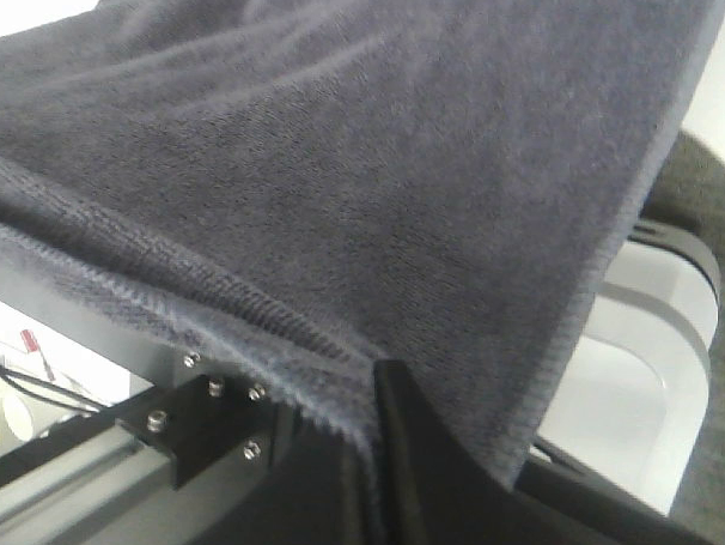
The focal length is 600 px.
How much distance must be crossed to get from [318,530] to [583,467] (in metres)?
0.313

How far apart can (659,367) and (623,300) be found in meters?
0.055

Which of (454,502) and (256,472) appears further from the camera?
(256,472)

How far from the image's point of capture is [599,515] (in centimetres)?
28.8

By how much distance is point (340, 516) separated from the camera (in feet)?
0.228

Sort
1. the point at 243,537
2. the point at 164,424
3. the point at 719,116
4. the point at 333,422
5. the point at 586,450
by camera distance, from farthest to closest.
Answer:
the point at 586,450 → the point at 164,424 → the point at 719,116 → the point at 333,422 → the point at 243,537

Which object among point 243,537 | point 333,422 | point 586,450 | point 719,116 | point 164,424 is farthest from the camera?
point 586,450

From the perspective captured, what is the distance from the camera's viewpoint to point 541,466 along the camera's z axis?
318 millimetres

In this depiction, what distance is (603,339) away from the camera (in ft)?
1.491

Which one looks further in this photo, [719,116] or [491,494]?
[719,116]

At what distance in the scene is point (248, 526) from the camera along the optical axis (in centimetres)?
6.7

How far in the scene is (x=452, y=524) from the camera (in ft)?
0.222

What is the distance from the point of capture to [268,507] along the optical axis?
72 mm

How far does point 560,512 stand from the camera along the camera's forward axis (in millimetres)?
298

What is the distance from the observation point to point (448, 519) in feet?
0.226

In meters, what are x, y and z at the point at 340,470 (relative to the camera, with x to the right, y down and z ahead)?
(-0.003, 0.026, 0.080)

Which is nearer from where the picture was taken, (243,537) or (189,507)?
(243,537)

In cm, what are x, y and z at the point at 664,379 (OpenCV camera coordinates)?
(22.3, 7.8, 44.6)

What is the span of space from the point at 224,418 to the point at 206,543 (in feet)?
0.885

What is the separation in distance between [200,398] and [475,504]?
0.280 m

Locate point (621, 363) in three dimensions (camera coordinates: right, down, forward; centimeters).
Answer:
(19.5, 6.8, 45.4)

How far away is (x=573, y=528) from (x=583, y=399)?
0.208m

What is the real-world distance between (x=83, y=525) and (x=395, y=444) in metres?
0.223
